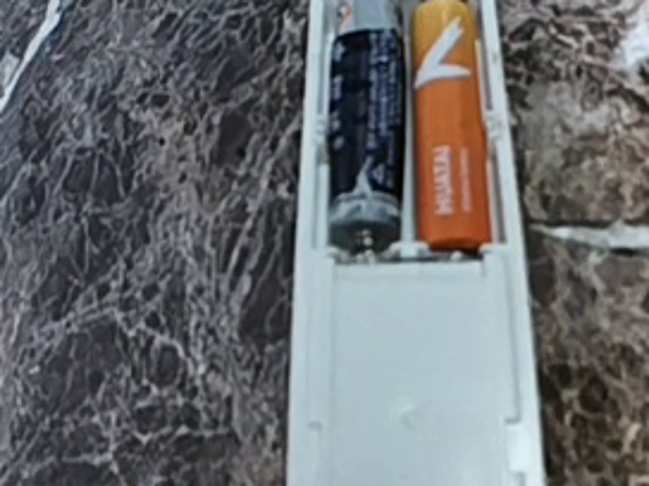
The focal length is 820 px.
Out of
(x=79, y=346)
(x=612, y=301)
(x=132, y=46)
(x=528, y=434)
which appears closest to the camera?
(x=528, y=434)

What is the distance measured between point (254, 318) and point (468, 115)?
5.5 cm

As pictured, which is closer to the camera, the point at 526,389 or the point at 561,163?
the point at 526,389

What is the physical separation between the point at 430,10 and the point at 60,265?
3.88 inches

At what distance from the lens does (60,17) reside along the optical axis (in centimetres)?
21.3

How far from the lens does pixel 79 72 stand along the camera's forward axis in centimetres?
19.7

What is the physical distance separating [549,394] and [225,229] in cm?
6.9

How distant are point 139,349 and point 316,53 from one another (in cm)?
6.7

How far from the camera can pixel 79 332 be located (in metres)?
0.162

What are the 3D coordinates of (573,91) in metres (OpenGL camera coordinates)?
(0.042, 0.025, -0.131)

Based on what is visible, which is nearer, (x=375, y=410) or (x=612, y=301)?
(x=375, y=410)

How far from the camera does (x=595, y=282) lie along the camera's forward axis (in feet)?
0.385

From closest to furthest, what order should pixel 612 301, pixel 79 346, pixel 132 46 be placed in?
pixel 612 301 → pixel 79 346 → pixel 132 46

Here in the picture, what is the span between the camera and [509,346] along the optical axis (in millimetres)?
92

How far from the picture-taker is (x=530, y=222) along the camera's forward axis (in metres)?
0.126

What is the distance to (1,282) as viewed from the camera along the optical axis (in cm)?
18.0

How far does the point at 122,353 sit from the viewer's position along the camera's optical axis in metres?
0.154

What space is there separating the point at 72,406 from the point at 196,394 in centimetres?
3.0

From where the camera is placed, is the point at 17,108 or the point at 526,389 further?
the point at 17,108

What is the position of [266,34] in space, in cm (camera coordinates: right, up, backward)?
(-1.3, 4.4, -17.1)

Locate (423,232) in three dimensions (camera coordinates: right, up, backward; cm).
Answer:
(1.2, 0.1, -10.3)

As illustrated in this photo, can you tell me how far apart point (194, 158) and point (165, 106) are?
1.9 cm

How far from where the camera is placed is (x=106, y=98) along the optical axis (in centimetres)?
18.8
